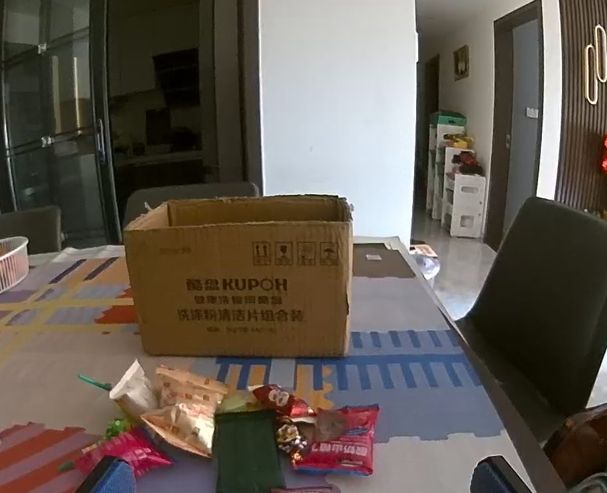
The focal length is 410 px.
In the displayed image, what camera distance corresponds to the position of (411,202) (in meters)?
1.630

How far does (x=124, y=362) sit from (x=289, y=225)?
9.77 inches

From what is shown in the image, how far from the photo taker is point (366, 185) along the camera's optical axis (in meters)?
1.618

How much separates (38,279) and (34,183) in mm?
1443

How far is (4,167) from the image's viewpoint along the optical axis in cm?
173.7

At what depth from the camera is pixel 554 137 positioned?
7.322 feet

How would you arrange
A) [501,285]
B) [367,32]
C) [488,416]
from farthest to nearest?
1. [367,32]
2. [501,285]
3. [488,416]

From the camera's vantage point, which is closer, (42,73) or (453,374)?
(453,374)

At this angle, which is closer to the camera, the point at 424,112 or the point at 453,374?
the point at 453,374

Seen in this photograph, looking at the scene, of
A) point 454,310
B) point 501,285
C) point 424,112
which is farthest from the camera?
point 424,112

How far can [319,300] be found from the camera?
40.3cm

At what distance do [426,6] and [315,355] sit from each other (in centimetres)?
436.7

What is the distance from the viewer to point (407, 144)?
1.564 m

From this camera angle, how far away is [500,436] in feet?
0.979

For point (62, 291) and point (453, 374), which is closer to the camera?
point (453, 374)

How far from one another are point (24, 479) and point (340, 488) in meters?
0.270

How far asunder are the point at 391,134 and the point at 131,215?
1.016m

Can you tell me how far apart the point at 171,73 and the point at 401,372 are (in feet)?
12.072

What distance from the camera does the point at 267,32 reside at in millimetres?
1448

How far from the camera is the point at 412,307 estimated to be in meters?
0.552

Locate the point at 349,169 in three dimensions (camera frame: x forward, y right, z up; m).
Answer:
(1.603, 0.180, 0.311)

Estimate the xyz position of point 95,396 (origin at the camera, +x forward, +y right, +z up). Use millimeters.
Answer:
(362, -217, -145)

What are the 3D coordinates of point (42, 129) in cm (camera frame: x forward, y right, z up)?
(171.4, -129.1, 66.7)
